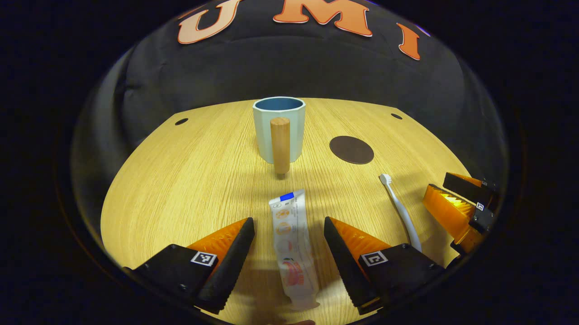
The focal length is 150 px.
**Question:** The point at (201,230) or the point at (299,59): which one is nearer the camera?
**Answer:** the point at (201,230)

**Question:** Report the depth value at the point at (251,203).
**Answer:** 20.3 centimeters

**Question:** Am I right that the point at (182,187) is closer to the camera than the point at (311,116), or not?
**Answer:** yes

